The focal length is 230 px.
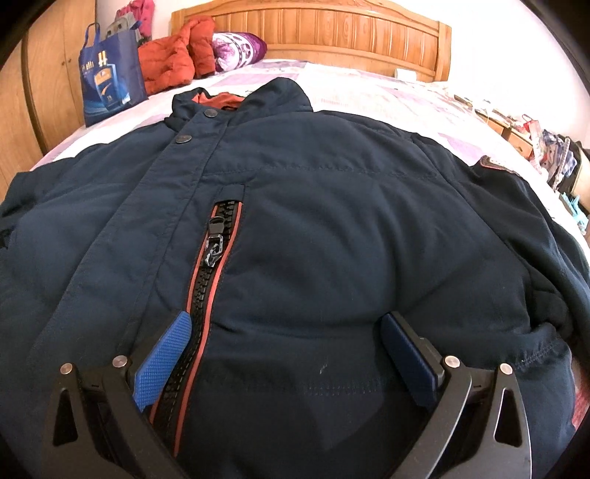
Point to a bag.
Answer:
(110,85)

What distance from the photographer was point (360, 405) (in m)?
0.075

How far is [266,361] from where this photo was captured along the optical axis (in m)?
0.090

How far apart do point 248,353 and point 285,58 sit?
1551 mm

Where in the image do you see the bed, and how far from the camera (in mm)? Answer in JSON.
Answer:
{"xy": [387, 96], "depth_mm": 508}

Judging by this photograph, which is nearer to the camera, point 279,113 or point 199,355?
point 199,355

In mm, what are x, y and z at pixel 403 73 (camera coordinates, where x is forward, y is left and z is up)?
(952, -700, 1074)

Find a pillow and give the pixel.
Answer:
(240, 48)

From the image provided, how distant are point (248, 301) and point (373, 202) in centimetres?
9.3

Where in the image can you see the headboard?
(332, 33)

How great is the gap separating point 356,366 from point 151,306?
10.6 centimetres

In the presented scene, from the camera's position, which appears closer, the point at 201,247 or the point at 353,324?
the point at 353,324

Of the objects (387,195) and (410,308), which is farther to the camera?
(387,195)

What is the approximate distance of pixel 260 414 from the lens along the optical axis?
2.91 inches

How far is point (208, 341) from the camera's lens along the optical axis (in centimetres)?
9.4

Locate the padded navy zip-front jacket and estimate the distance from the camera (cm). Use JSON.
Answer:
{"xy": [295, 206], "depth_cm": 13.2}

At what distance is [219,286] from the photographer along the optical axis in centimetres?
10.7

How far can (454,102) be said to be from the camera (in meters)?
0.765

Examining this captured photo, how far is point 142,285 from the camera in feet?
0.354

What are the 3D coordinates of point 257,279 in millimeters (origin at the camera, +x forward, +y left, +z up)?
(109, 15, -15)

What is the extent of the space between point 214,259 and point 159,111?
0.513m

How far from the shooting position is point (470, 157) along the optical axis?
0.862 ft
